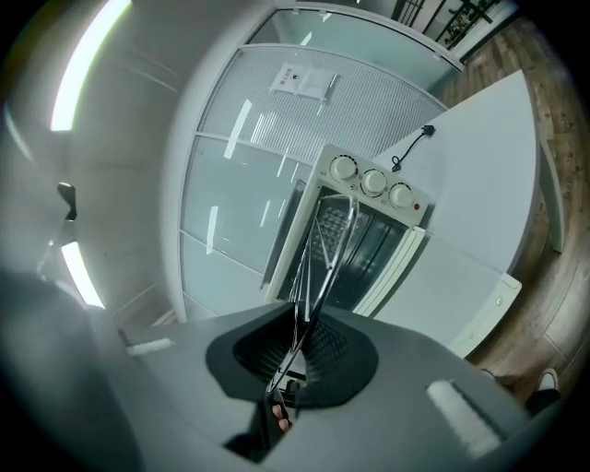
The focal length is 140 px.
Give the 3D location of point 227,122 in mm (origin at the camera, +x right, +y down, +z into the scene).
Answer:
(-608, -976, 943)

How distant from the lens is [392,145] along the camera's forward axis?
0.804m

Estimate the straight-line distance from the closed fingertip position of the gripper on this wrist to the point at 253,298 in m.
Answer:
1.544

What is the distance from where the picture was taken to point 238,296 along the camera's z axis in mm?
1462

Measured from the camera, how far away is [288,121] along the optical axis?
882 millimetres

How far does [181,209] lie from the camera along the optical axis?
127.2 centimetres

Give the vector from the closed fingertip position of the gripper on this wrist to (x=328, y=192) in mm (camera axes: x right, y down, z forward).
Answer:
(68, -134, 154)

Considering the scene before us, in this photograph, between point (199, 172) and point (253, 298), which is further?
point (253, 298)

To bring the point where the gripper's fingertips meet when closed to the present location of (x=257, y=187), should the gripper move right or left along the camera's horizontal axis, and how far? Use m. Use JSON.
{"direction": "left", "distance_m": 0.312}

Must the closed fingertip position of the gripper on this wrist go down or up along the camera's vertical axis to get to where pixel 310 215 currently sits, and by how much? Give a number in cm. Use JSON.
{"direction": "up", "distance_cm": 9.1}

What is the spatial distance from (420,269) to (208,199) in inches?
59.29

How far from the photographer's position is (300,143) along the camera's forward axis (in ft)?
3.019

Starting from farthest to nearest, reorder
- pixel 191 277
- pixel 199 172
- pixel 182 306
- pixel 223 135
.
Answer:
pixel 182 306 → pixel 191 277 → pixel 199 172 → pixel 223 135

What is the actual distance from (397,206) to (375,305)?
8.63 inches

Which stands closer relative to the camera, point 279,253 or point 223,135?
point 279,253

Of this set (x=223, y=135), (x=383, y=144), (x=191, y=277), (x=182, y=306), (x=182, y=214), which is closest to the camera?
(x=383, y=144)

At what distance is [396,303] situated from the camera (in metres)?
0.234

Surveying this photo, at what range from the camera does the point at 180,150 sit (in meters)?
1.085

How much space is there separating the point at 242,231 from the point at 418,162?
1.258m

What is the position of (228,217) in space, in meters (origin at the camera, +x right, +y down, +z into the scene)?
(-0.633, -0.156, 1.197)

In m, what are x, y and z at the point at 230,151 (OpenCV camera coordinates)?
(-0.571, -0.703, 1.018)

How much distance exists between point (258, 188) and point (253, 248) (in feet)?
1.763

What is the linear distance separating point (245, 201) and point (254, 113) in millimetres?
741

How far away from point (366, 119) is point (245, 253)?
4.977 feet

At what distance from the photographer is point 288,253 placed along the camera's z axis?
299mm

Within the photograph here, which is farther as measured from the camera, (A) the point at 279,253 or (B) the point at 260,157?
(B) the point at 260,157

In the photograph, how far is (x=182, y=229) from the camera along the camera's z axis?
4.429 feet
